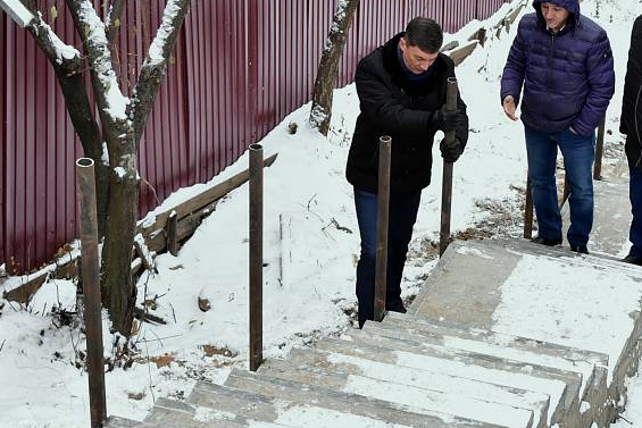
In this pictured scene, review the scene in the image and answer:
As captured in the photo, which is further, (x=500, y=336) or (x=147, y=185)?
(x=147, y=185)

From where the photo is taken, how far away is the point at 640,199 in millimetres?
6045

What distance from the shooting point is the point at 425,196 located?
8.15 meters

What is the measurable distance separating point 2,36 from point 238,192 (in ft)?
7.68

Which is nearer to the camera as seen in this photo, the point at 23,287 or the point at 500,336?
the point at 500,336

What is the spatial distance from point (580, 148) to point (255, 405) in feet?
8.72

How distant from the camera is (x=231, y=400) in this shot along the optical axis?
422cm

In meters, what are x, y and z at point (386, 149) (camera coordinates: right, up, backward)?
(0.29, 0.28, -5.24)

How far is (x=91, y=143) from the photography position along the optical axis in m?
6.02

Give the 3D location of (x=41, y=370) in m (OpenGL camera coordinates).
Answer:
(-1.39, -0.78, -6.13)

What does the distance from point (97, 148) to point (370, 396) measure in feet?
7.85

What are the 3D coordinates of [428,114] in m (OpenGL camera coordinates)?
(0.50, 0.46, -5.49)

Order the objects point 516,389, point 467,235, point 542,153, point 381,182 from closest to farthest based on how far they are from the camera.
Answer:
point 516,389
point 381,182
point 542,153
point 467,235

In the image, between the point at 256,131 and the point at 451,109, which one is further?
the point at 256,131

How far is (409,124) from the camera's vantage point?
5442mm

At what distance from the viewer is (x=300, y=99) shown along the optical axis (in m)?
8.76

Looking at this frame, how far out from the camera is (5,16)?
601 centimetres

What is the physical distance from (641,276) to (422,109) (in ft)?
4.36

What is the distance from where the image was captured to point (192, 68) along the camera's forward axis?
750cm

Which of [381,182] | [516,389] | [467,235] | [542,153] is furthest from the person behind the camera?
[467,235]

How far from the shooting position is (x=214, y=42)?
25.1ft

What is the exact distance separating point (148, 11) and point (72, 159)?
102 cm

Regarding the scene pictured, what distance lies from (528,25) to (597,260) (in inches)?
49.3
